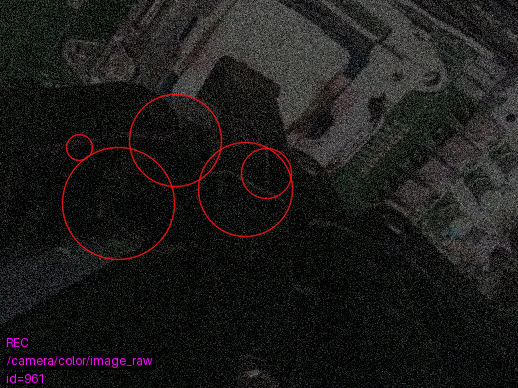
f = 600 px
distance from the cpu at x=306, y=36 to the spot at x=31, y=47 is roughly 83mm
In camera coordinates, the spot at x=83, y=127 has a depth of 97mm.
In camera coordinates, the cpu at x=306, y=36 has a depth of 172mm.
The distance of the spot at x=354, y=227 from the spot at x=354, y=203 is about 93mm.
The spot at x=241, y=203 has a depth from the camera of 97mm.
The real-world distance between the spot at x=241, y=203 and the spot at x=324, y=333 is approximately 23mm.
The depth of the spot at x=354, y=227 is 127mm.
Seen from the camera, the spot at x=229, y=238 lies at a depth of 88mm.
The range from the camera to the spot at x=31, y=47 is 174mm.
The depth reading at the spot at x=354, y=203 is 219mm.
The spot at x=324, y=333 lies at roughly 93mm from the camera.
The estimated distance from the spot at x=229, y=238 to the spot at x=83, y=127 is 32mm.
